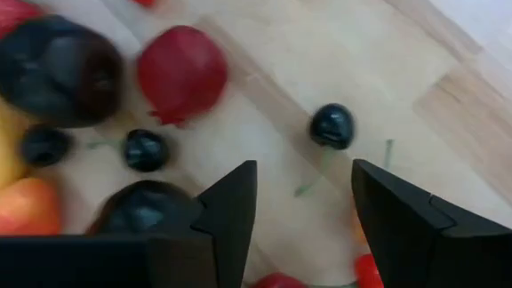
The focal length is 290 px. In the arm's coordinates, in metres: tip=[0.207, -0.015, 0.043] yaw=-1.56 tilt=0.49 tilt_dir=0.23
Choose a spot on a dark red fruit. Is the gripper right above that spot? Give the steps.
Dark red fruit: pixel (182, 74)
Where the gripper would land: (312, 171)
Offset right in the picture ~ -0.059 m
Offset up in the picture ~ 0.046 m
Picture right, in the arm's axes = (cos(yaw), sin(yaw)) = (cos(-1.56), sin(-1.56)) = (0.011, -1.000)
Picture up, in the arm's axes = (-sin(yaw), cos(yaw)) = (1.000, 0.011)
Move = offset right * picture right + offset up * picture up = -0.059 * (0.011, -1.000) + 0.046 * (1.000, 0.011) = (0.045, 0.060) m
Target = tip + move = (0.207, -0.015) + (0.045, 0.060) = (0.252, 0.045) m
Length of the move = sqrt(0.045**2 + 0.060**2) = 0.075 m
Lined up (within 0.02 m)? 0.075 >= 0.02, so no
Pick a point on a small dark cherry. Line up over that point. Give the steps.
Small dark cherry: pixel (331, 126)
Where the gripper would land: (312, 171)
Offset right in the picture ~ 0.010 m
Offset up in the picture ~ 0.023 m
Picture right, in the arm's axes = (cos(yaw), sin(yaw)) = (cos(-1.56), sin(-1.56)) = (0.011, -1.000)
Picture up, in the arm's axes = (-sin(yaw), cos(yaw)) = (1.000, 0.011)
Move = offset right * picture right + offset up * picture up = 0.010 * (0.011, -1.000) + 0.023 * (1.000, 0.011) = (0.023, -0.010) m
Target = tip + move = (0.207, -0.015) + (0.023, -0.010) = (0.230, -0.025) m
Length of the move = sqrt(0.023**2 + (-0.010)**2) = 0.025 m
Lined up before the move (within 0.02 m)? 0.025 >= 0.02, so no
